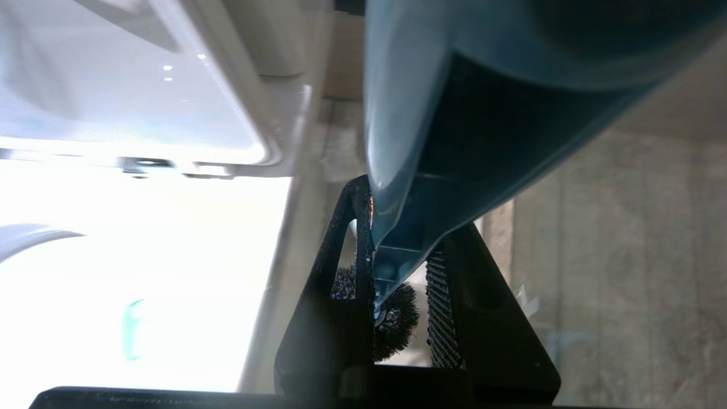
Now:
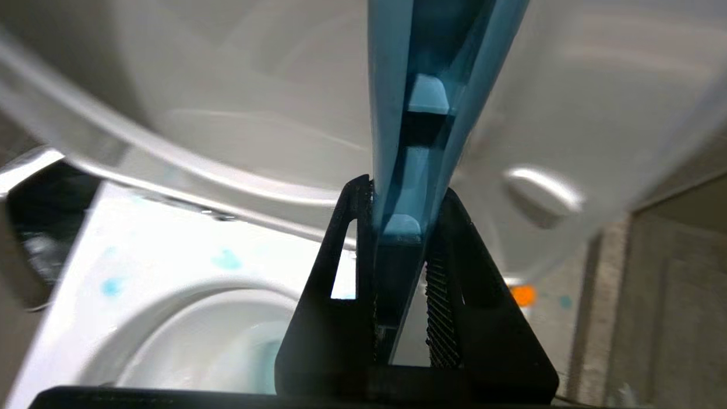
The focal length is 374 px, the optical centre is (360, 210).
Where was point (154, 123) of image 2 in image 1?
out of view
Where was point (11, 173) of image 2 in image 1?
out of view
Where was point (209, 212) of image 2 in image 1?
out of view
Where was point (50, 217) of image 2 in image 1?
out of view
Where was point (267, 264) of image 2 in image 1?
[47, 201]
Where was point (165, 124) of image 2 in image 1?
out of view
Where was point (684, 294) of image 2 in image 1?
[577, 193]
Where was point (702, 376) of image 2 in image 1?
[601, 266]
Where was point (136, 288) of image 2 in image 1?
out of view
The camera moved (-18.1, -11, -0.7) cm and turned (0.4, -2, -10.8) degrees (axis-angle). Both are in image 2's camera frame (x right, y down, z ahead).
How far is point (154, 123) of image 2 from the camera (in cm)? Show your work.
In image 1: out of view, so can't triangulate
Estimated depth: about 26.1 cm
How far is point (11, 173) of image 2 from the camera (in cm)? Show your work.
In image 1: out of view, so can't triangulate
Estimated depth: about 51.4 cm
